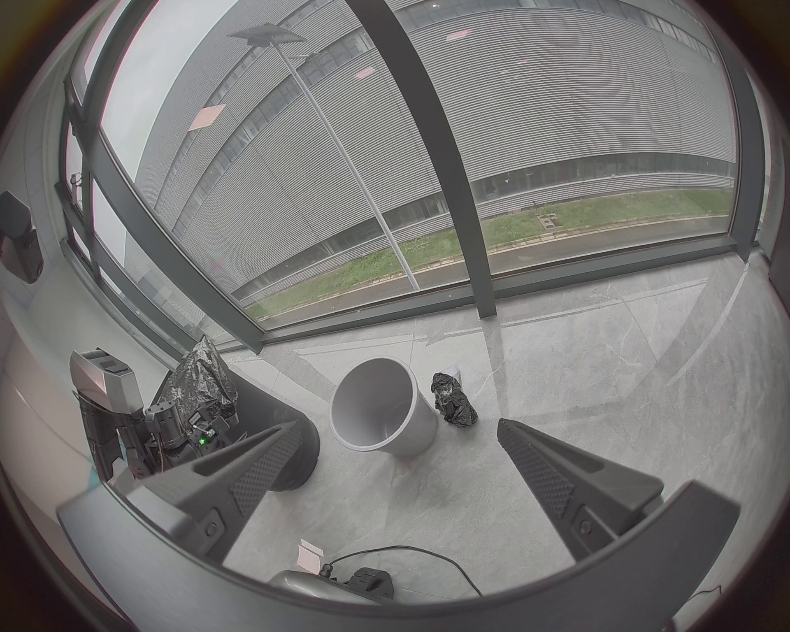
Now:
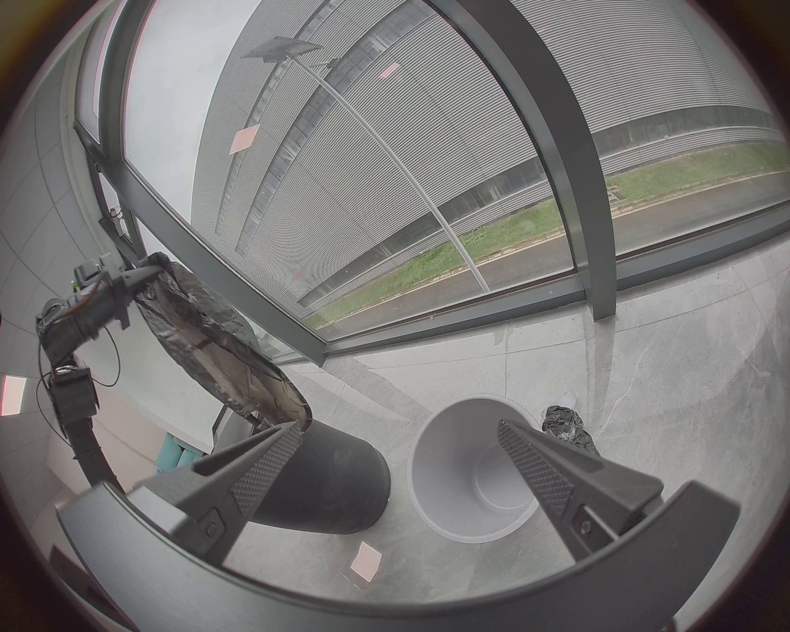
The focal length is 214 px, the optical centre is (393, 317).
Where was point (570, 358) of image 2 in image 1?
[458, 344]
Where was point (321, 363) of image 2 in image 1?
[259, 351]
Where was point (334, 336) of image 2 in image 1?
[272, 326]
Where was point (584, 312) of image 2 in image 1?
[473, 311]
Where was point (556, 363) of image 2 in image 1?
[447, 347]
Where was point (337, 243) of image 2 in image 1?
[285, 242]
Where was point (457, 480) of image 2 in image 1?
[368, 429]
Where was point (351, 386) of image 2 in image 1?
[287, 369]
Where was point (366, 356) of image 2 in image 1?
[301, 344]
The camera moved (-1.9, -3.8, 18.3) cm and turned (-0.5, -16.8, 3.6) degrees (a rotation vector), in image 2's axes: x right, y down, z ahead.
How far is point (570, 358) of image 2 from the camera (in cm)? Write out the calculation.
Match in image 1: (458, 344)
Lens distortion: too large to triangulate
Estimated depth: about 43.8 cm
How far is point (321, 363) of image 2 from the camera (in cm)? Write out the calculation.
Match in image 1: (259, 351)
Lens distortion: too large to triangulate
Estimated depth: about 140.1 cm
